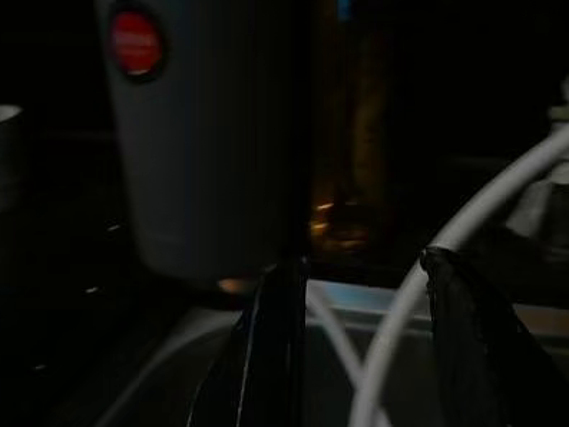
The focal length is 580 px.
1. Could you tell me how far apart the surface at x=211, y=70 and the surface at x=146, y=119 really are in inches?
It's about 2.1 inches.
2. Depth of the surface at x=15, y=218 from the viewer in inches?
Roughly 19.7 inches.
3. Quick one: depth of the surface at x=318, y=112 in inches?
I'd estimate 15.3 inches.
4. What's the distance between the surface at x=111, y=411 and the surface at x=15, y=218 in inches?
Around 9.4 inches.
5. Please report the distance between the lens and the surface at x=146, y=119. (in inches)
Its depth is about 14.2 inches.
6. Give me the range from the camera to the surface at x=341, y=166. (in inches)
Around 15.7 inches.
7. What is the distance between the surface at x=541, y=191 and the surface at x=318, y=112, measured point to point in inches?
6.1 inches or so.
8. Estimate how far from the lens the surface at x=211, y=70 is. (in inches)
Somewhere near 13.4 inches.
